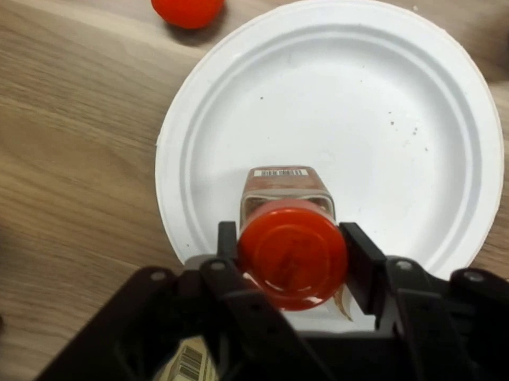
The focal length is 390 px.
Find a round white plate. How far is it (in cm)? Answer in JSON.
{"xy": [340, 89], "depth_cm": 25.7}
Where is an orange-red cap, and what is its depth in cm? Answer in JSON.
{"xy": [292, 257], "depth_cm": 15.1}
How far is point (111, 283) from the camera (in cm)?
28.7
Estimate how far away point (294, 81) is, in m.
0.258
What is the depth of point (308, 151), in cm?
26.5
